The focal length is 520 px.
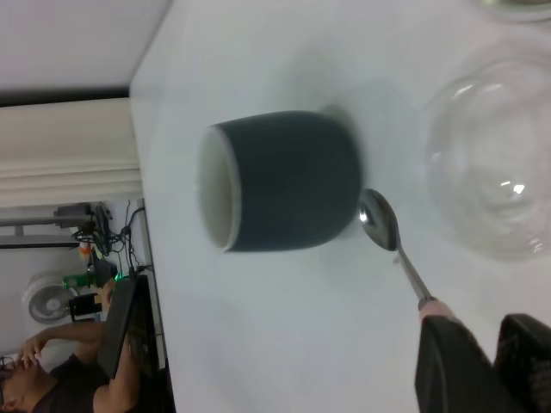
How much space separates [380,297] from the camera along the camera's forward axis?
1.099ft

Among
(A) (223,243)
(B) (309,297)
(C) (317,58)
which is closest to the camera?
(A) (223,243)

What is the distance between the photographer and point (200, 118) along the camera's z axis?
0.604m

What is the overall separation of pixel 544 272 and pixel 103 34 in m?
0.657

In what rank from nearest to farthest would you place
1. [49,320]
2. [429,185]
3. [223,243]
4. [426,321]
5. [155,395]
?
[426,321]
[429,185]
[223,243]
[155,395]
[49,320]

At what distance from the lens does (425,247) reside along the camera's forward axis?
292 millimetres

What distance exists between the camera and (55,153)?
0.870 metres

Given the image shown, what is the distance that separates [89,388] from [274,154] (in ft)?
4.711

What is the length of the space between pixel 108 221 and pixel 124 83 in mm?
930

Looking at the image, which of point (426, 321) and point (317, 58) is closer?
point (426, 321)

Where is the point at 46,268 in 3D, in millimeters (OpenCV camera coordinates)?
(-1109, 280, 2604)

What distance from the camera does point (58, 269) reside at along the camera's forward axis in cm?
262.3

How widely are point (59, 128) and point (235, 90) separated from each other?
489mm

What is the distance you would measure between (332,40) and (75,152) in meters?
0.643

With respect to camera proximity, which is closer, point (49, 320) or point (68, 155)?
point (68, 155)

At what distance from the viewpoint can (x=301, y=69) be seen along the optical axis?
39.2 centimetres

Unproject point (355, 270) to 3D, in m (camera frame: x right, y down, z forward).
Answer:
(0.057, 0.041, 0.357)

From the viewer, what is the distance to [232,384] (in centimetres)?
61.4

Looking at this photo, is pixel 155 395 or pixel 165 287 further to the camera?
pixel 155 395

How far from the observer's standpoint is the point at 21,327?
2561 mm

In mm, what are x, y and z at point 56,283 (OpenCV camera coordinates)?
(-1062, 358, 2614)

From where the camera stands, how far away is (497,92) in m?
0.241

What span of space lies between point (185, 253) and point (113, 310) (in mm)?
798
